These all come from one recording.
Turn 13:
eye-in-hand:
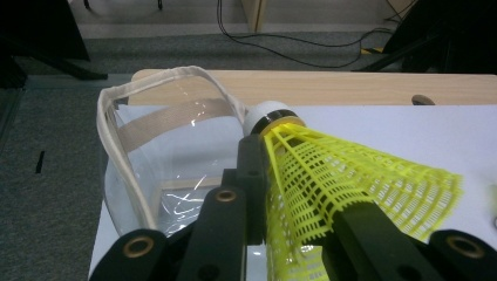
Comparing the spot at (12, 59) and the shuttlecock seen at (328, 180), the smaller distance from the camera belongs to the shuttlecock seen at (328, 180).
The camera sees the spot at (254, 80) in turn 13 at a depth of 47 cm.
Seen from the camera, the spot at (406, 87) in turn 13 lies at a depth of 52 cm.
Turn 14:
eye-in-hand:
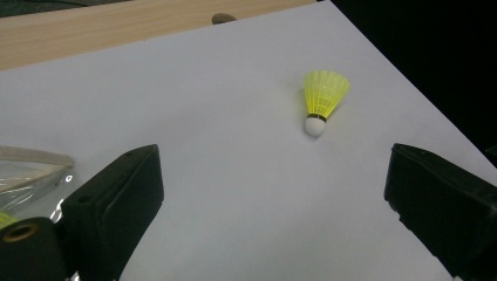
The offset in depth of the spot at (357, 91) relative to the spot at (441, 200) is 35 cm.
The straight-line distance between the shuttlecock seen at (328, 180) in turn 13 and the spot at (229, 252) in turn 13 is 4 cm.
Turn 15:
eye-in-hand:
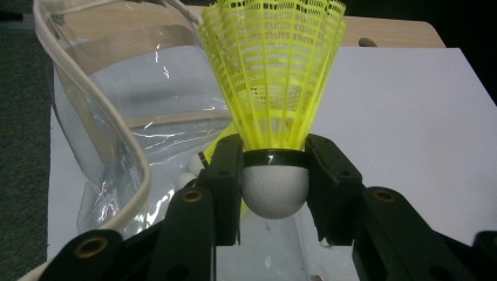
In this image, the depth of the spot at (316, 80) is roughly 10 cm.
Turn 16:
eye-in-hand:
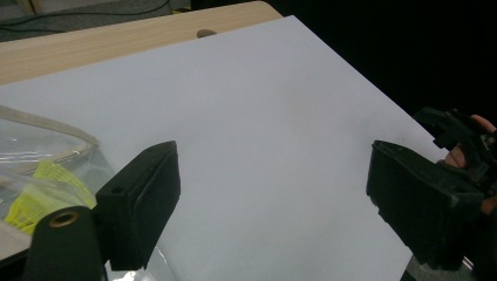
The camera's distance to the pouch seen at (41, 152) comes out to 27 cm.
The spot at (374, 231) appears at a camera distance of 36 cm.
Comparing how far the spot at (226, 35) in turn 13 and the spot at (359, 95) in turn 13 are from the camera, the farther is the spot at (226, 35) in turn 13.
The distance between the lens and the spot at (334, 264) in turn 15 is 31 cm.
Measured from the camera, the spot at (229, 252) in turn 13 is 5 cm away.
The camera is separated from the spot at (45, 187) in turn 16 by 25 cm.
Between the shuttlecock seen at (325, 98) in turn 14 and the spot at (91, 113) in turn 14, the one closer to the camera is the spot at (91, 113) in turn 14.
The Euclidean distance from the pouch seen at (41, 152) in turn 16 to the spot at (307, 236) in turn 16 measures 32 cm.
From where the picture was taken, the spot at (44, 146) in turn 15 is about 90 cm away.
